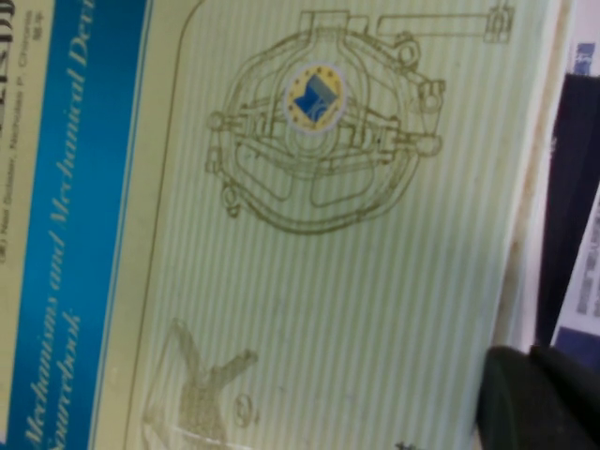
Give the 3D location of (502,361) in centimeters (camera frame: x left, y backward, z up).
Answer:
(-3.9, -10.9, -2.4)

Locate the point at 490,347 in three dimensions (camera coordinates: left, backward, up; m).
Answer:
(-0.038, -0.115, -0.022)

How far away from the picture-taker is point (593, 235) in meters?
0.176

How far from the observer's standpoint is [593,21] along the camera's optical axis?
178 millimetres

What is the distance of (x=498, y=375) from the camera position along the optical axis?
107 millimetres

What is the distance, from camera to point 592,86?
0.150m

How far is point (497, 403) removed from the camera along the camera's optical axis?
105 millimetres

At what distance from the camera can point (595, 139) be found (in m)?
0.151

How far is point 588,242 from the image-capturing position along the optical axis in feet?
0.582

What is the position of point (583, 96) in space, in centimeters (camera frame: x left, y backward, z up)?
(-7.5, -15.1, 3.7)

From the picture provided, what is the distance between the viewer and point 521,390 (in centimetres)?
9.6

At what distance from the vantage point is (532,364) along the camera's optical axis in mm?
106

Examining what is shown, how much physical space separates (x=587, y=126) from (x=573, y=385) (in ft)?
0.267
